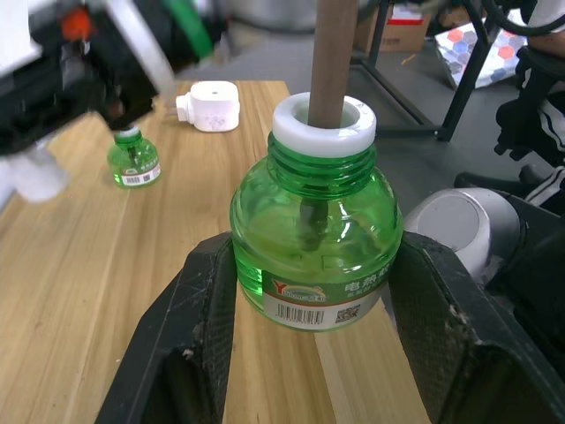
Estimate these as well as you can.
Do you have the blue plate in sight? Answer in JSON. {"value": false}
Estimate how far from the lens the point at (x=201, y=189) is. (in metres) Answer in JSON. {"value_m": 0.318}
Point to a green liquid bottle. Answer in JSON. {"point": [316, 266]}
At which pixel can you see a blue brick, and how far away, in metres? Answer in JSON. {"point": null, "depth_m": null}
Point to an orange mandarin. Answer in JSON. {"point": null}
